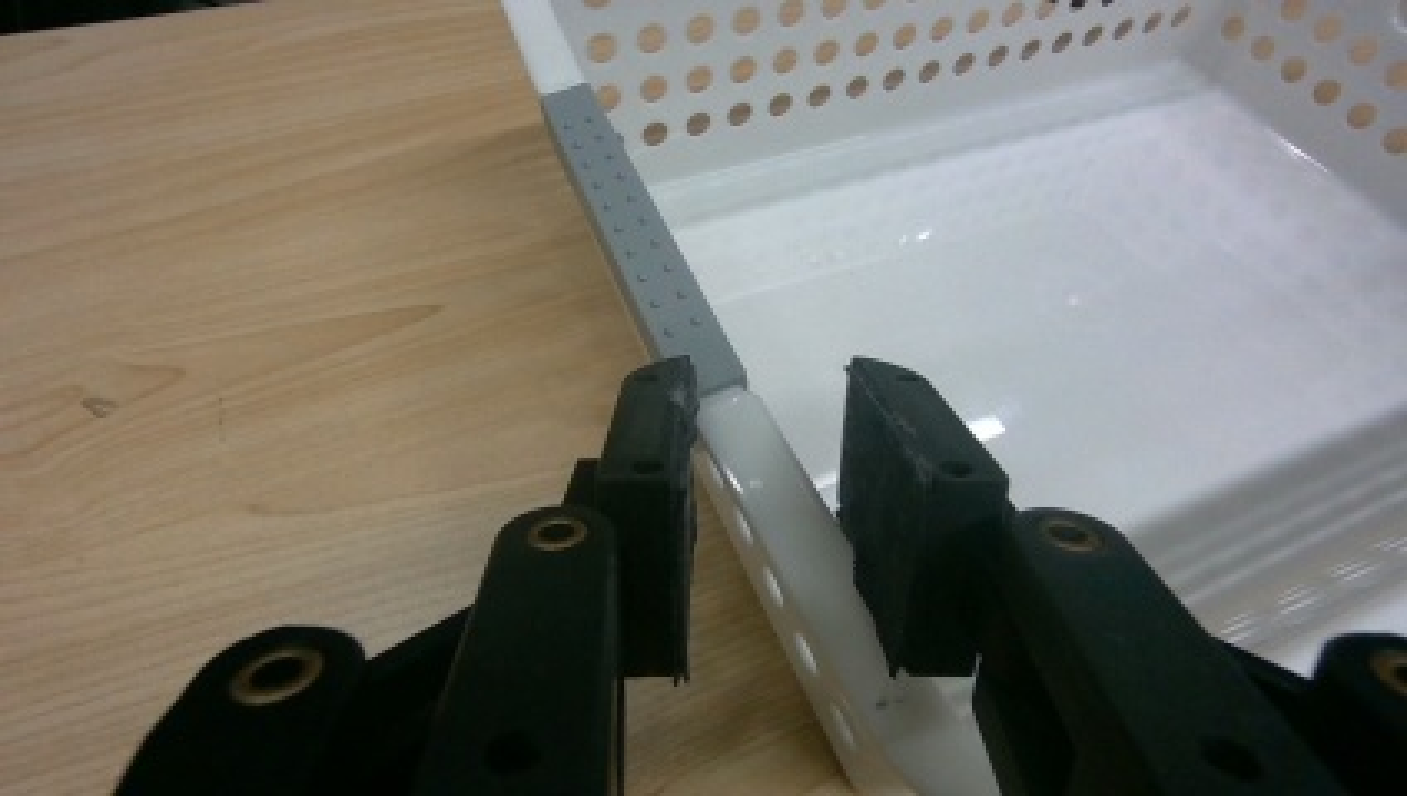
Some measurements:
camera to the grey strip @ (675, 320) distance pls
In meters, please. 0.112 m.
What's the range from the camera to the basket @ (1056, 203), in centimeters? That's 24.7 cm.
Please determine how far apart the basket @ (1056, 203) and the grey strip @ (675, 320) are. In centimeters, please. I get 19.3 cm.
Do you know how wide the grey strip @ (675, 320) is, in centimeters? Looks like 1.1 cm.
